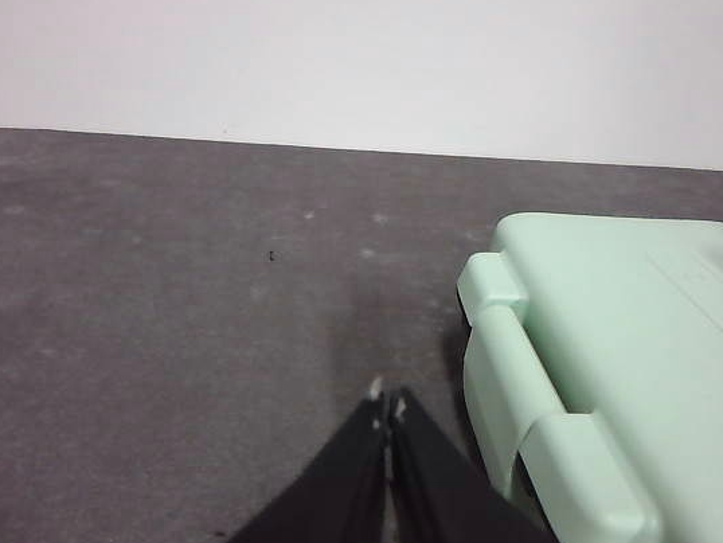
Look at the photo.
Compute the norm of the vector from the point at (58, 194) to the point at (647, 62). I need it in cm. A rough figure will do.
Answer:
About 63 cm
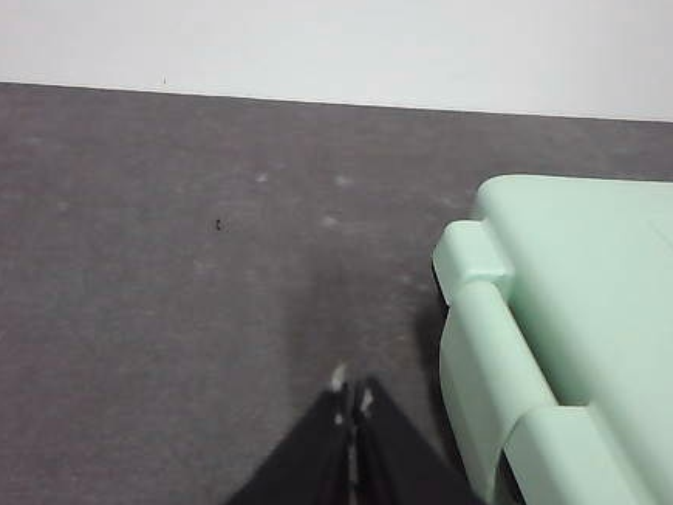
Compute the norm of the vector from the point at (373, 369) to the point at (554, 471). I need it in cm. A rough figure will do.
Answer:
About 16 cm
